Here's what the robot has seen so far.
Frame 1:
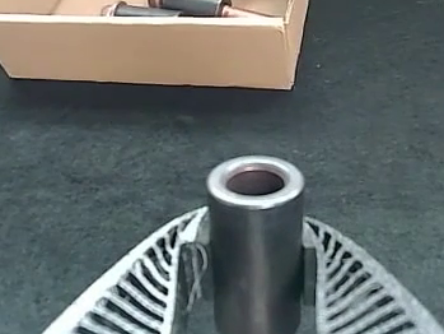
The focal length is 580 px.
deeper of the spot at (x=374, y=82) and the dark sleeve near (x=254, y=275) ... the spot at (x=374, y=82)
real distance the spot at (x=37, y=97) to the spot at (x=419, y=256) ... 207 mm
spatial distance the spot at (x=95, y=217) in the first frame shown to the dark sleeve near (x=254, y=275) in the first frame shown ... 149 mm
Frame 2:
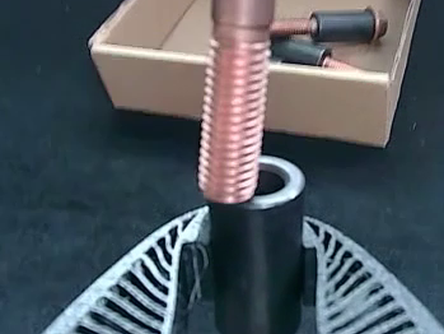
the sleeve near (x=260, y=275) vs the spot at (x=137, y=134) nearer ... the sleeve near (x=260, y=275)
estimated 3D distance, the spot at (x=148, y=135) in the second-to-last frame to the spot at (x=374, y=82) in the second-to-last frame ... 112 mm
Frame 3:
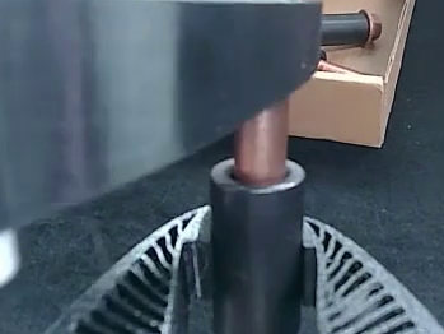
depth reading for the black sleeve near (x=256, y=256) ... 115 mm
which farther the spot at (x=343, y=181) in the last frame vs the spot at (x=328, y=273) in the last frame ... the spot at (x=343, y=181) in the last frame
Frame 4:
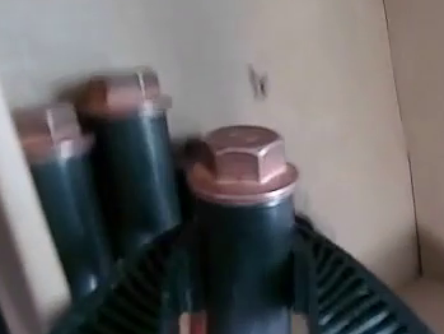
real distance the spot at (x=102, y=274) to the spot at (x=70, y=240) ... 13 mm
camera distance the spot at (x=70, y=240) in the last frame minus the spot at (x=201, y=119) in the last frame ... -35 mm
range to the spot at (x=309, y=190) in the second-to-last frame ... 267 mm
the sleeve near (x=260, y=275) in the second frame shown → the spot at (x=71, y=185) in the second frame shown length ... 197 mm
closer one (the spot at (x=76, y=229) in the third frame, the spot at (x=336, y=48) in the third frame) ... the spot at (x=76, y=229) in the third frame
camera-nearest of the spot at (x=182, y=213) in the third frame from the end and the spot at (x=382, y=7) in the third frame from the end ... the spot at (x=182, y=213) in the third frame from the end
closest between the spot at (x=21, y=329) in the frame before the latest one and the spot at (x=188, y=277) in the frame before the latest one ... the spot at (x=188, y=277) in the frame before the latest one
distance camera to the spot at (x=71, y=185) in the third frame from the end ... 295 mm
